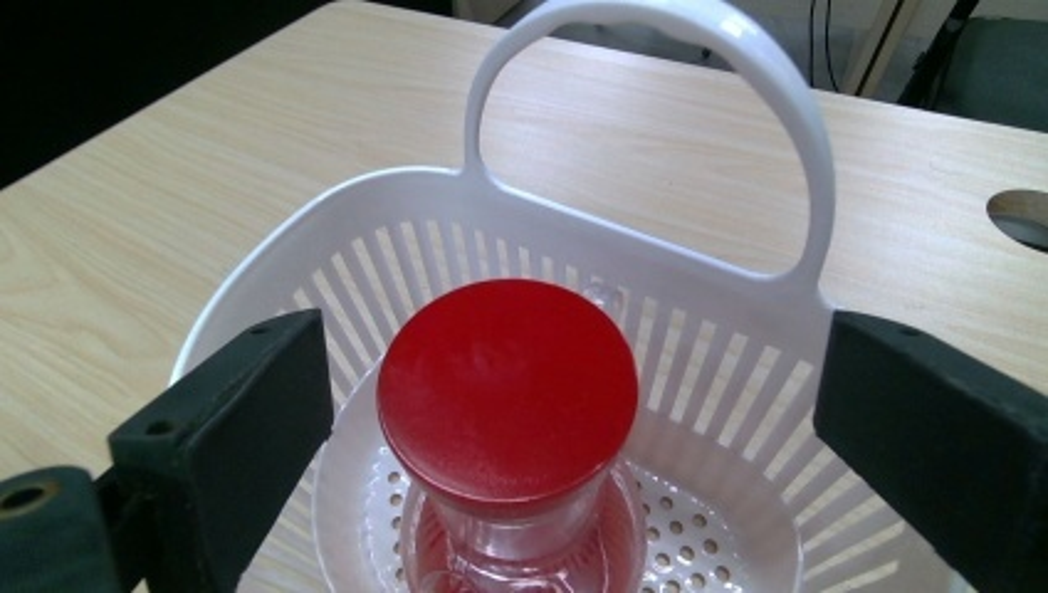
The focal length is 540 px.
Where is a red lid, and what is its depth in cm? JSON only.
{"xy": [507, 376], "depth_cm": 8.7}
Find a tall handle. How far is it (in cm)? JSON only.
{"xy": [769, 77], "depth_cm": 9.1}
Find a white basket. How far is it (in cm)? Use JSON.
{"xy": [769, 522], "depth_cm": 16.5}
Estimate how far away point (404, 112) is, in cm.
36.5
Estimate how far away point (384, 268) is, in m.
0.17
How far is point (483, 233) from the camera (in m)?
0.16
